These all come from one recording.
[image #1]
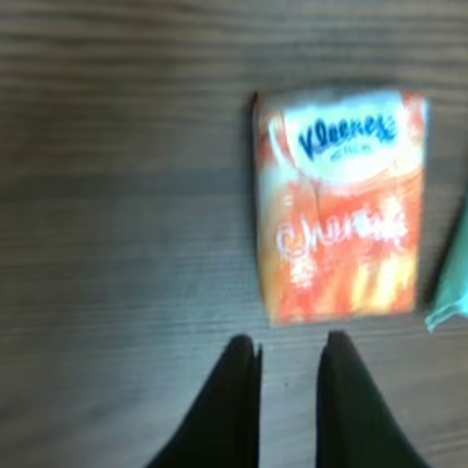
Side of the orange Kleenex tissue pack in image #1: right.
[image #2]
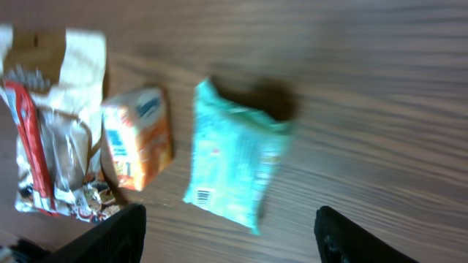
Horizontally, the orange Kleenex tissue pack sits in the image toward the left.
